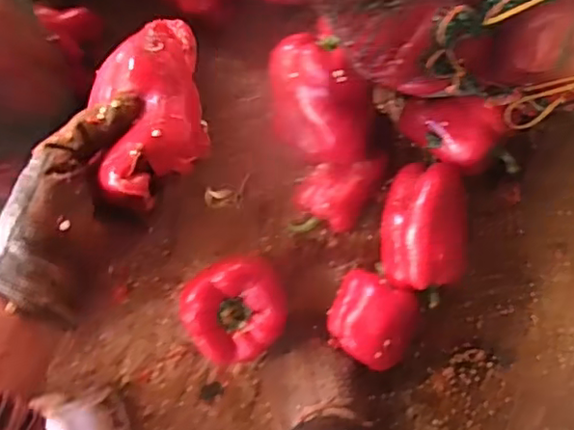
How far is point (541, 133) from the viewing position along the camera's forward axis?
1.973 feet

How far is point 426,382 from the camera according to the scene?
60.0 cm

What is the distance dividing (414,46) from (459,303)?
27.1cm

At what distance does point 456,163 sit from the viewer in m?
0.547

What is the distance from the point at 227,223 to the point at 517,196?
0.968 ft

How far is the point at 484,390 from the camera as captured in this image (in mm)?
593

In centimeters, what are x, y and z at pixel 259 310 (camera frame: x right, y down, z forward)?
(-2.5, 9.0, 57.1)

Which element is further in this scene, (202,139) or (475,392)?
(475,392)

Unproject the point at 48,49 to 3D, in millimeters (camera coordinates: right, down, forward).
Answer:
(-213, -148, 555)

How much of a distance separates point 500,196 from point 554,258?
0.272 ft

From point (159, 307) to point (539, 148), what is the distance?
426mm

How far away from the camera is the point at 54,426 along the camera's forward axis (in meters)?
0.526

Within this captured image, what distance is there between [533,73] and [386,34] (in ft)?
0.434

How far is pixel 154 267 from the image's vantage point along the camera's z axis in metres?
0.656

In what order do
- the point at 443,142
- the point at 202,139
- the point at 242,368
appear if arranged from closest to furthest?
1. the point at 202,139
2. the point at 443,142
3. the point at 242,368

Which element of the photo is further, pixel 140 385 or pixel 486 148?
pixel 140 385

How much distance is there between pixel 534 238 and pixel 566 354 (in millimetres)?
116

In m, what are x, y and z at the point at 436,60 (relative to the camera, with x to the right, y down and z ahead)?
(0.114, -0.118, 0.461)

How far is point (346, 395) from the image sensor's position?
559 millimetres

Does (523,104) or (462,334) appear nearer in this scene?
(523,104)

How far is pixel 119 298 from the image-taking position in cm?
65.9

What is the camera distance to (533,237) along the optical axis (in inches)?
23.74

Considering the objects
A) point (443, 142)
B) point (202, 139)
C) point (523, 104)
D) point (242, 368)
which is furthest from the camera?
point (242, 368)
